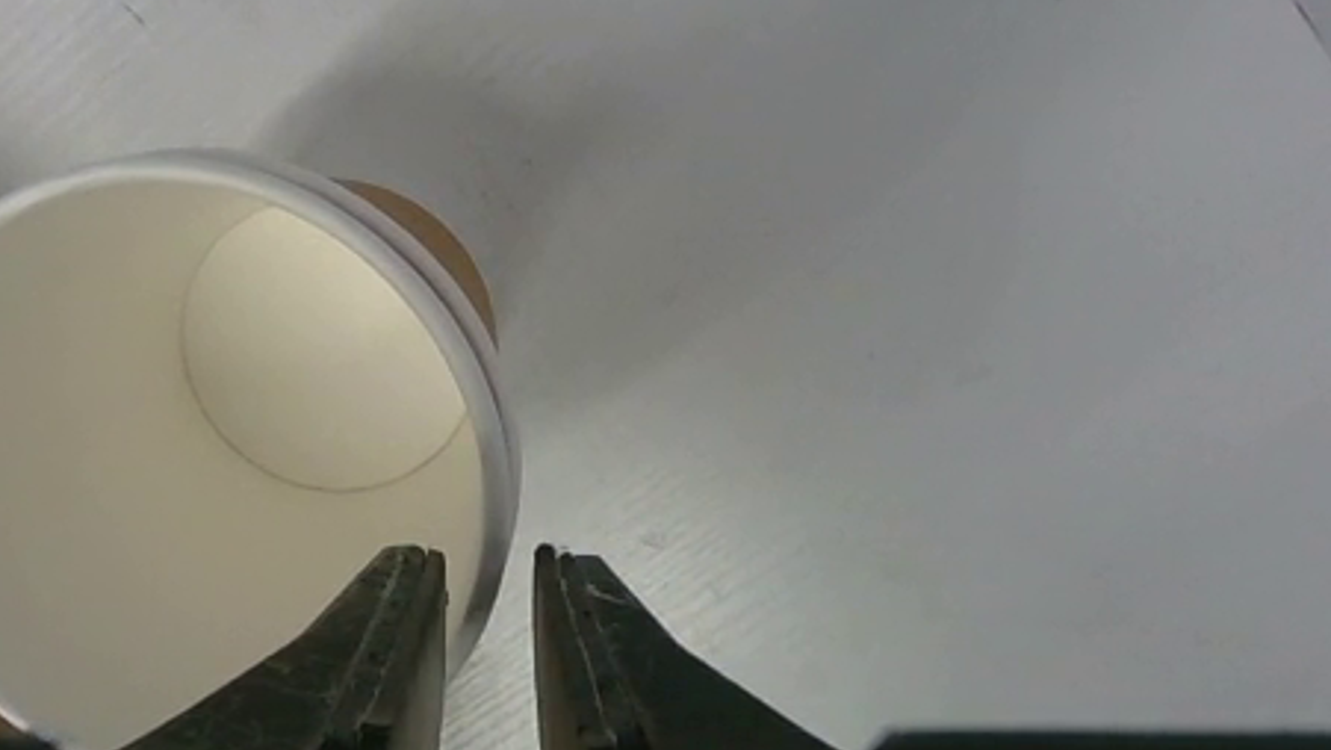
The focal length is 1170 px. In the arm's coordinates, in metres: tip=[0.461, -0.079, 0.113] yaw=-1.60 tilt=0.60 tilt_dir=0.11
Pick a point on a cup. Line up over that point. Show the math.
Cup: pixel (187, 379)
Where the gripper would land: (521, 326)
Error right in the image ≈ -0.060 m
Error up in the image ≈ -0.002 m
Image right, in the arm's axes = (cos(yaw), sin(yaw)) = (cos(-1.60), sin(-1.60)) = (-0.029, -1.000)
Image up, in the arm's axes = (-sin(yaw), cos(yaw)) = (1.000, -0.029)
Move = error right × image right + error up × image up = -0.060 × (-0.029, -1.000) + (-0.002) × (1.000, -0.029) = (0.000, 0.060) m
New position = tip + move = (0.461, -0.079) + (0.000, 0.060) = (0.461, -0.019) m
Length of the move = √(0.000² + 0.060²) = 0.060 m
Already lined up (within 0.02 m)? 0.060 ≥ 0.02, so no
